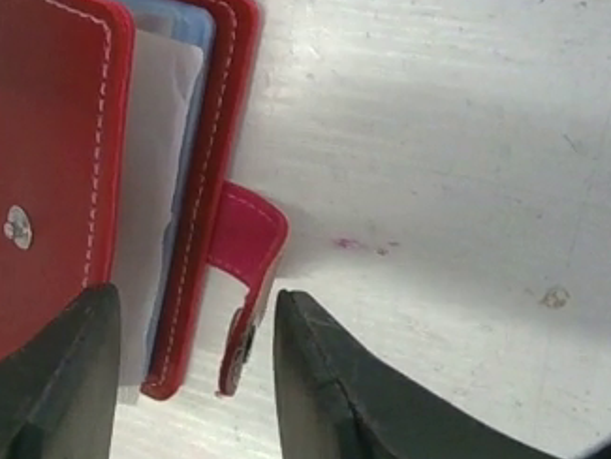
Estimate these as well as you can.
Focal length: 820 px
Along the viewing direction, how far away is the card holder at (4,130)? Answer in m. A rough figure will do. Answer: 0.16 m
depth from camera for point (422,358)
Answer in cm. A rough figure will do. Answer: 19 cm
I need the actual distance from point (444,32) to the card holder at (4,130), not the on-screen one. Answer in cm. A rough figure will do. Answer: 9 cm
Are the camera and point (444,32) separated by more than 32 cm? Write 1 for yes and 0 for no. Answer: 0
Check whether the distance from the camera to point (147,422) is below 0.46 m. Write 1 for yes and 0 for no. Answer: 1
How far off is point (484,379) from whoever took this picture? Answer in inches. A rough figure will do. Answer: 7 in
